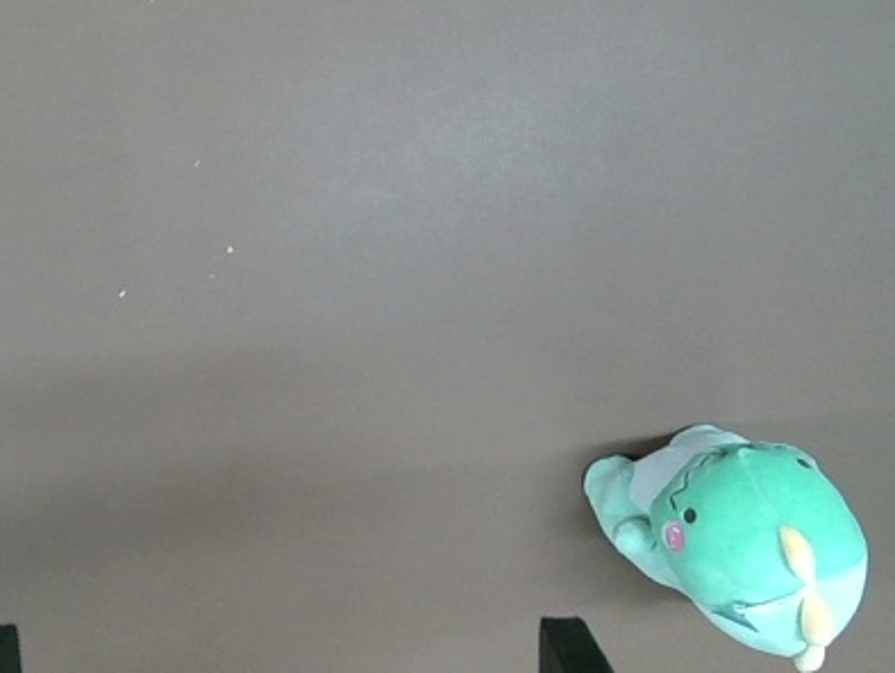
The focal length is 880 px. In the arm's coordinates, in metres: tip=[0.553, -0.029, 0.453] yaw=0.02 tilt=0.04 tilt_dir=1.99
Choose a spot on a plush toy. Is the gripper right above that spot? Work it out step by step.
Plush toy: pixel (734, 519)
Spot straight below the gripper: (328, 351)
Offset right in the picture ≈ 0.212 m
Offset up in the picture ≈ -0.070 m
Picture right, in the arm's axes = (cos(yaw), sin(yaw)) = (cos(0.02), sin(0.02)) = (1.000, 0.020)
Picture up, in the arm's axes = (-sin(yaw), cos(yaw)) = (-0.020, 1.000)
Move = offset right × picture right + offset up × picture up = 0.212 × (1.000, 0.020) + (-0.070) × (-0.020, 1.000) = (0.213, -0.066) m
Goal = tip + move = (0.553, -0.029) + (0.213, -0.066) = (0.766, -0.095) m
Distance to move = √(0.213² + (-0.066)²) = 0.223 m
Lined up (within 0.02 m)? 0.223 ≥ 0.02, so no
